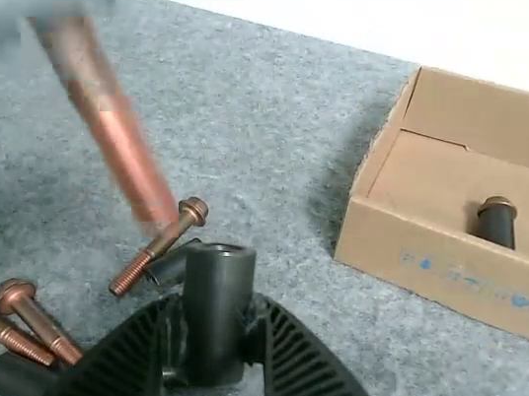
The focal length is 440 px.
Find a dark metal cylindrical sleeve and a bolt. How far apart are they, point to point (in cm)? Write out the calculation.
Dark metal cylindrical sleeve: pixel (220, 270), depth ≈ 11.4 cm
Bolt: pixel (193, 209), depth ≈ 26.2 cm
Gap in the image plane ≈ 2.9 cm
Depth gap = 26.2 - 11.4 = 14.8 cm
Total distance = √(gap in the image plane² + depth gap²) = √(2.9² + 14.8²) = 15.1 cm
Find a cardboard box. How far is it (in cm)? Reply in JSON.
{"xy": [457, 143], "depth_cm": 32.5}
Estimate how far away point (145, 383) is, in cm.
9.2
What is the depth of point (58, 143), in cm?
32.1
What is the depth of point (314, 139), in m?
0.334
